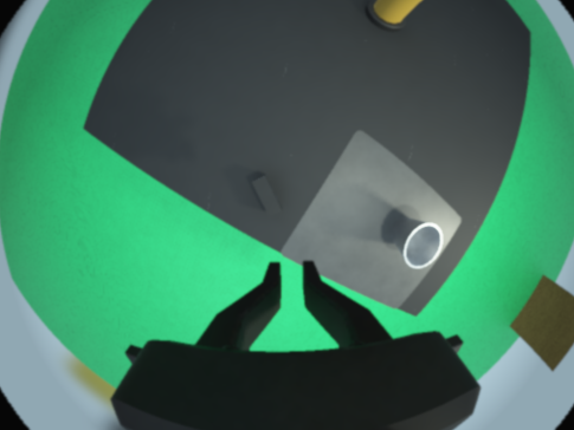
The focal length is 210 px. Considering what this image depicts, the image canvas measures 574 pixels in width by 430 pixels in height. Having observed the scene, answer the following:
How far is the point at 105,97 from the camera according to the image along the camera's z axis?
31.5 cm

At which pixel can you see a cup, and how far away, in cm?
(419, 242), 37.0 cm

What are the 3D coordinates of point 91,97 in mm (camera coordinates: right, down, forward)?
(-1312, -775, 824)

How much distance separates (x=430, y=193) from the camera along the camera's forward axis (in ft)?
1.219

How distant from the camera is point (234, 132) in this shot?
1.143 feet

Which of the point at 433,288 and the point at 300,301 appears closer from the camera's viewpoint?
the point at 433,288

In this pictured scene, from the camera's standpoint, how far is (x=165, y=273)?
3.734ft

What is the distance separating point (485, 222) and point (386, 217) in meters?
1.366

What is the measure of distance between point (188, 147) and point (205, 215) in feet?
2.393

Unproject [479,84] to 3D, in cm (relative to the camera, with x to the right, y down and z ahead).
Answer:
(47.3, -32.2, 29.2)

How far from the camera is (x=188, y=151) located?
1.171 feet

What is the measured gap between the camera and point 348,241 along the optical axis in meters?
0.401

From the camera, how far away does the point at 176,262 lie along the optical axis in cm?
111.4

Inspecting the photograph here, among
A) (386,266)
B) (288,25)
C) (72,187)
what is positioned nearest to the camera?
(288,25)

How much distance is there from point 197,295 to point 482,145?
1488 mm

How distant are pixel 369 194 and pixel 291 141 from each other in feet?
0.570

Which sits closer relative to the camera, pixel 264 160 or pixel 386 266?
pixel 264 160

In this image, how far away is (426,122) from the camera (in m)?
0.332
